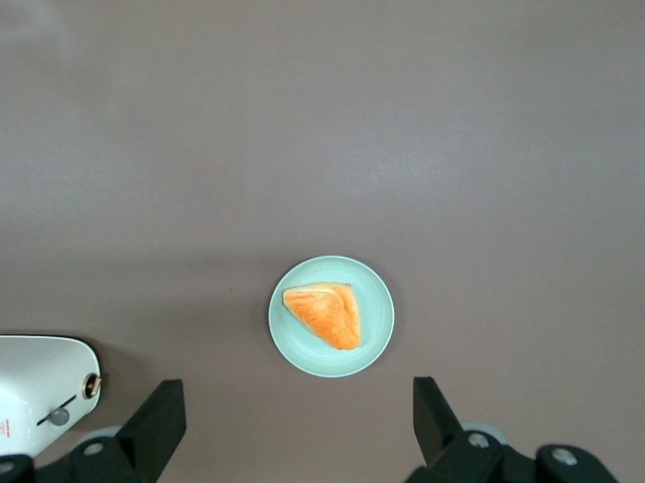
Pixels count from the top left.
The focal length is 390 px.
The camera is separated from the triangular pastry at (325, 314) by 61.1 centimeters.
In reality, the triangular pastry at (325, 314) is 10.2 centimeters wide.
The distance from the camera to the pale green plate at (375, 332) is 64.1 centimeters.
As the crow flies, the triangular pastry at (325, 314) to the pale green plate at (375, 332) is 9.5 centimeters.
